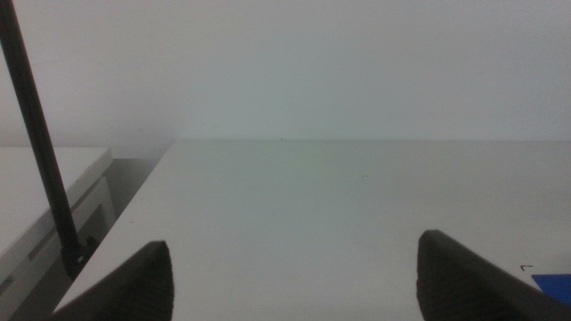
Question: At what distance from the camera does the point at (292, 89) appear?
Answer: ~24.4 inches

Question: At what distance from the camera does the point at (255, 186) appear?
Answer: ~20.7 inches

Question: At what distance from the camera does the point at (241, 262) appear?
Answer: ~15.3 inches

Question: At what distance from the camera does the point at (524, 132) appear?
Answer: ~25.0 inches

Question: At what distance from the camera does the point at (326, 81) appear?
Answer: ~24.1 inches

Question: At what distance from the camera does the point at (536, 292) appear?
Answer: ~3.2 inches

